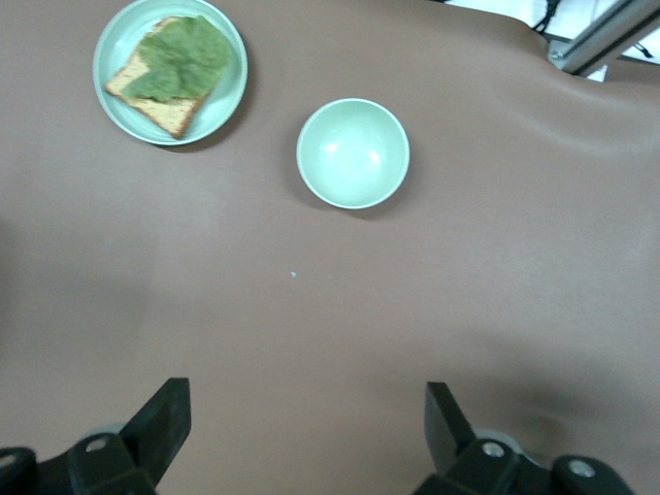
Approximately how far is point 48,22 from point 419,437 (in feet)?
2.49

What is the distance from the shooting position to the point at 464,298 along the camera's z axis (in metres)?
0.54

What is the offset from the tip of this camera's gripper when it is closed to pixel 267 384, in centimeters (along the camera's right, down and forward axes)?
(-7.8, 11.6, 37.5)

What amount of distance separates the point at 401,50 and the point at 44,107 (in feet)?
1.62

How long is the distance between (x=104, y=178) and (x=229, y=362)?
0.30 metres

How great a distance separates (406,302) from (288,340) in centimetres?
16.8

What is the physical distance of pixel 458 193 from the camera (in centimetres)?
54.0

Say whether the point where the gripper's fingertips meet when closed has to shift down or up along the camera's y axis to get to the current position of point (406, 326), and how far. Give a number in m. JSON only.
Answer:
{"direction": "down", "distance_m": 0.038}

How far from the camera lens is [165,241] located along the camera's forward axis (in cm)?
54.1

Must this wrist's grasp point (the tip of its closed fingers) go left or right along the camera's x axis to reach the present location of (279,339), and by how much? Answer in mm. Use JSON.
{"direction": "left", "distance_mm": 61}

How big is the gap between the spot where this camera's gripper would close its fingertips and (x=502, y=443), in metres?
0.08

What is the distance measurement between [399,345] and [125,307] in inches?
14.79

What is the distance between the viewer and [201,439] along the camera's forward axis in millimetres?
539

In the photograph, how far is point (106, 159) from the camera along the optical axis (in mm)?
542

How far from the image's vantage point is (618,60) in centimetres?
53.9

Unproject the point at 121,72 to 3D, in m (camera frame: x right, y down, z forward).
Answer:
(-0.276, -0.234, 0.516)

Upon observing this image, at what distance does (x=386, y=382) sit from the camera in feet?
1.77

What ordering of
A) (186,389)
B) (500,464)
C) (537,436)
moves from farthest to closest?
(537,436) > (186,389) > (500,464)

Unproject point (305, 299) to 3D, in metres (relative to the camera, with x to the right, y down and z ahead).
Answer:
(-0.037, 0.064, 0.540)

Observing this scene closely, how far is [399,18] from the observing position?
1.777 feet

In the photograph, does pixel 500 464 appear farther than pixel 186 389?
No

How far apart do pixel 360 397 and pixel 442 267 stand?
0.681 ft

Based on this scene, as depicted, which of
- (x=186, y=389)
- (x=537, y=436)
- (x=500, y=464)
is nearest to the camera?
(x=500, y=464)

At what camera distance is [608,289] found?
1.766 ft

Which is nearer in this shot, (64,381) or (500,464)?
(500,464)

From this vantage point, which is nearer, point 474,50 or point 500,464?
point 500,464

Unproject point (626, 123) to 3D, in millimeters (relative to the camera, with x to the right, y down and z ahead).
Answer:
(400, -176, 540)
